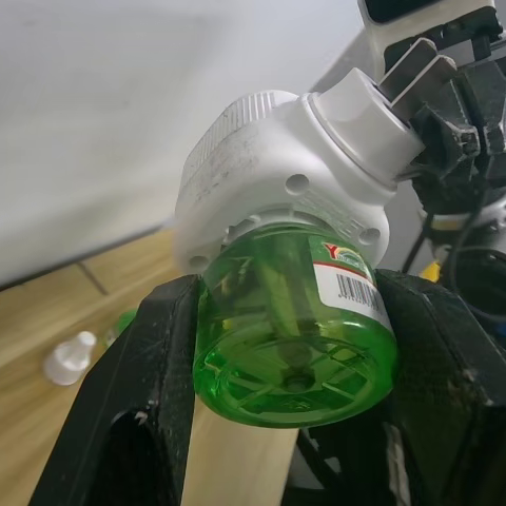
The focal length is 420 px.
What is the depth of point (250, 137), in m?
0.10
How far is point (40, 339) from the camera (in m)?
0.33
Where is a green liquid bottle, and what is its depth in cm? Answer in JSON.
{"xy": [297, 347], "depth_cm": 7.4}
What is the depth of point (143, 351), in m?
0.07
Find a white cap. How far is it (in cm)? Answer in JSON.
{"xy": [67, 363], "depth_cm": 31.8}
